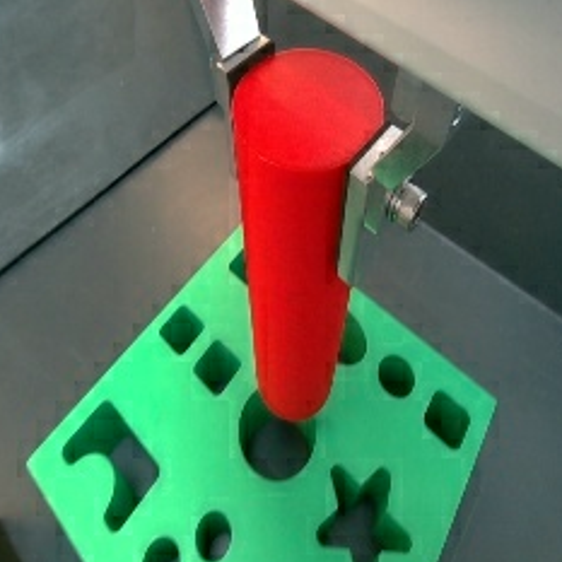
When you look at this photo, can you tell me which of the two, pixel x=208, y=300 or pixel x=498, y=85, is positioned farther away from the camera that took it? Reply in plain English. Answer: Pixel x=208, y=300.
Tell me the distance from the camera to pixel x=447, y=247. Round it. Reply in plain English. Answer: Looks like 16 inches.
what depth is pixel x=34, y=401 at
Round it. Reply in plain English. Answer: Its depth is about 12 inches.
